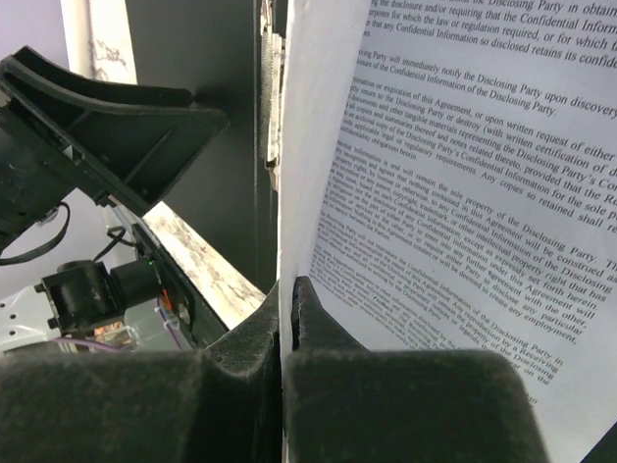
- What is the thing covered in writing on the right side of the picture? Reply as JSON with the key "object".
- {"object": "printed sheet of paper"}
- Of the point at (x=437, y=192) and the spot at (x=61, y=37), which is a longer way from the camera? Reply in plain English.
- It would be the spot at (x=61, y=37).
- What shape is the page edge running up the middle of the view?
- Long and gently curved
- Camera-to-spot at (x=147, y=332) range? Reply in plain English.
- Somewhere near 72.6 centimeters.
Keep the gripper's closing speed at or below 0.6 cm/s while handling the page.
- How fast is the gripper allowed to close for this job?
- It may close at up to 0.6 cm/s.
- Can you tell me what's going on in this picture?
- A black gripper is at the edge of a printed page lifted over a dark folder or board, with another black robotic gripper off to the left.
